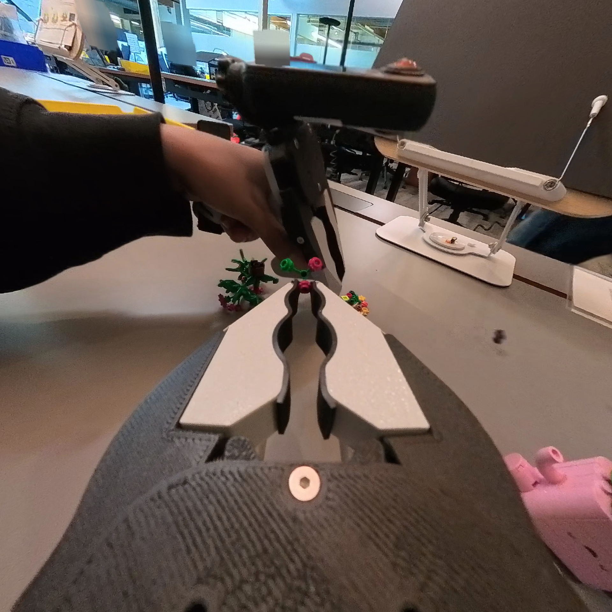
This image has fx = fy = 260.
Between the spot at 321,48 and the pink pot seen at 569,516, how far is it (metres)? Use a full sentence. The real-world distance between the pink pot seen at 569,516 and the spot at 321,48 is approximately 6.774m.
closer one? the pink pot seen at 569,516 / the spot at 383,468
Use a full sentence. When the pink pot seen at 569,516 and the spot at 383,468 are compared by distance to the camera, the closer is the spot at 383,468.
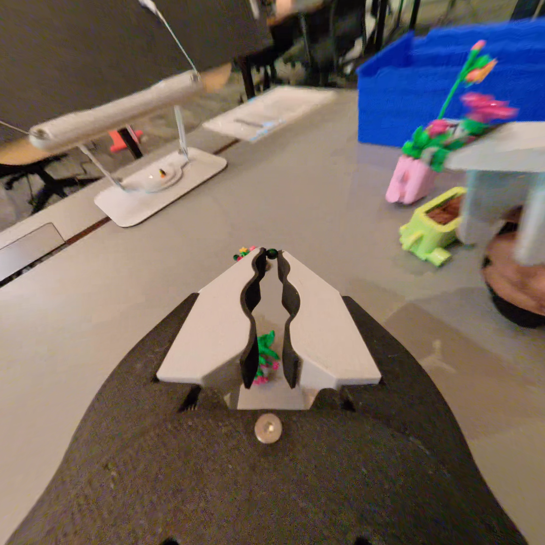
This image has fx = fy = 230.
Between the lime green pot seen at 433,227 and the white stand seen at 159,188, how far is it (metres)? Use a full sentence. The real-world distance between the white stand seen at 159,188 and the lime green pot seen at 433,227 is approximately 0.416m.
closer one? the grey table seen at 295,191 / the lime green pot seen at 433,227
Use a full sentence. When the grey table seen at 295,191 and the lime green pot seen at 433,227 are compared by distance to the camera, the closer is the lime green pot.
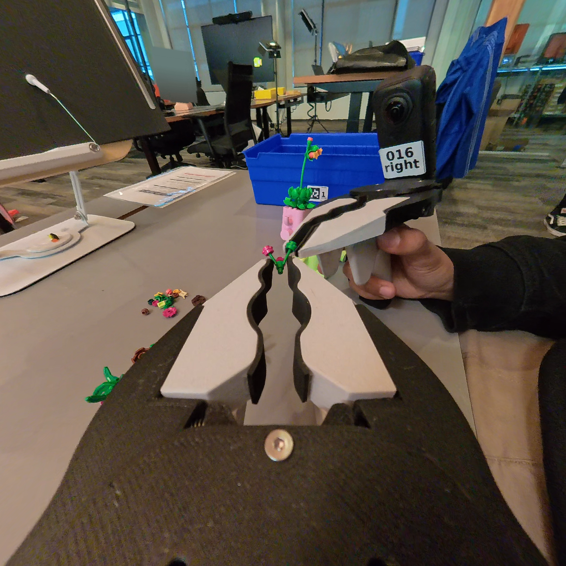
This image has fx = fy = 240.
Between the tall flower seen at 292,219 and the counter seen at 153,245, how far is it (metres)? Use a full sentence. The real-world distance between the counter seen at 153,245 and the tall flower seen at 292,219 is approximately 0.239m.
closer one? the tall flower seen at 292,219 / the blue bin seen at 336,165
Use a full sentence. When the tall flower seen at 292,219 and the blue bin seen at 336,165 are compared by distance to the camera, the closer is the tall flower.
